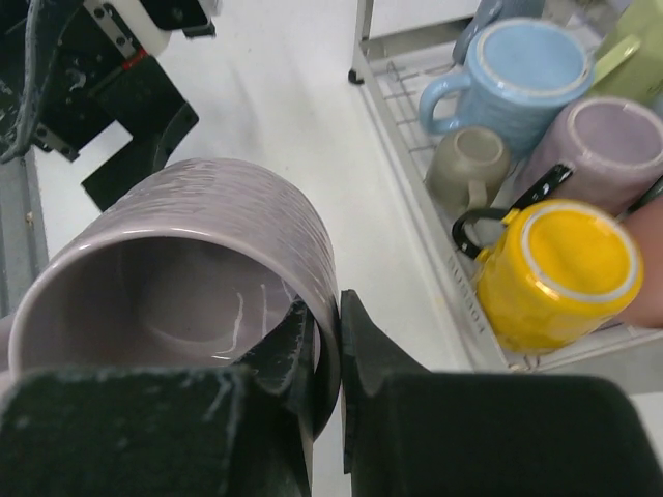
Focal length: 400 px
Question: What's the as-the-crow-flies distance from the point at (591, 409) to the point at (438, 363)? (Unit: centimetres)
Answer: around 33.4 centimetres

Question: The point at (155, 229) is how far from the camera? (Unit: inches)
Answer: around 3.9 inches

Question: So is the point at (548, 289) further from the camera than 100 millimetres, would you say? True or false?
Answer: true

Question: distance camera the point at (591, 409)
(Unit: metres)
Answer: around 0.032 metres

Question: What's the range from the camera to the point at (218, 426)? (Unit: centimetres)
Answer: around 3.1 centimetres

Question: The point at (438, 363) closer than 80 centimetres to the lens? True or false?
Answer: true

